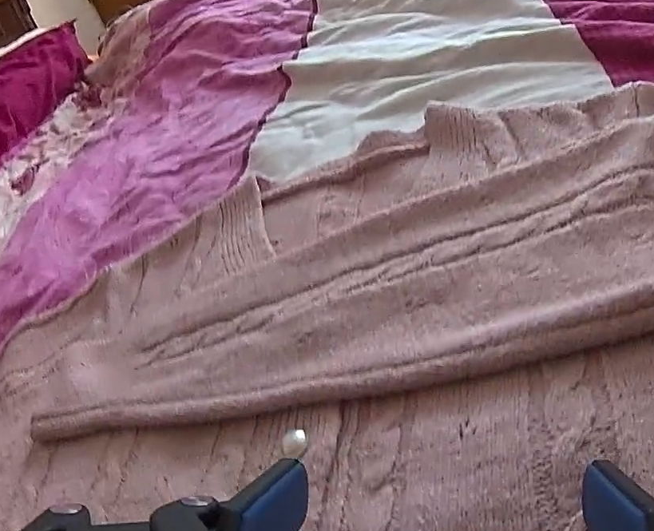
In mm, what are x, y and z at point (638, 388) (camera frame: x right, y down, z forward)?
(94, 36, 160)

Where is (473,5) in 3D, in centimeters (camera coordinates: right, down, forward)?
(13.8, -26.8, 55.5)

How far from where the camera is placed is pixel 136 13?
1.19 meters

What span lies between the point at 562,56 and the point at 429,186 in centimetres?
17.2

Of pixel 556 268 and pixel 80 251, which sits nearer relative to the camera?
pixel 556 268

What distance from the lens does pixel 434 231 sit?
26.7 cm

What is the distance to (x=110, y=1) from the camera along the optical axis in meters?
2.24

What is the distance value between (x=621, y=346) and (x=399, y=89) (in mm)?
330

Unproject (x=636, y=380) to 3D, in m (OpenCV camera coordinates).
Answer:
(0.094, 0.034, 0.163)

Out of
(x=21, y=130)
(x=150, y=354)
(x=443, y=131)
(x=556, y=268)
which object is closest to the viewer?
(x=556, y=268)

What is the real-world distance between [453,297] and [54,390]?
242 millimetres

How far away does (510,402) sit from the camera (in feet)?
0.59

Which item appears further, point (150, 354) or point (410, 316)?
point (150, 354)

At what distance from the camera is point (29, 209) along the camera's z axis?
0.75m

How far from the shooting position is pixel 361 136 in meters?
0.42

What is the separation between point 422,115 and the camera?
1.348 ft

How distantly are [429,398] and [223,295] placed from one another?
0.478 ft

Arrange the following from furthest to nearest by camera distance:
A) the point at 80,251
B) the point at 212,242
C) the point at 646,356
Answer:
the point at 80,251
the point at 212,242
the point at 646,356

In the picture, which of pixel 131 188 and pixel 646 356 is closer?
pixel 646 356

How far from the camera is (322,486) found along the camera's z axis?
18.8 centimetres

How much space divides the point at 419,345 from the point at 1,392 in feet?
1.03

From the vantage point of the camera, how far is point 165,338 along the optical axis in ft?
1.02

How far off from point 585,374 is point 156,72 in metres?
0.93
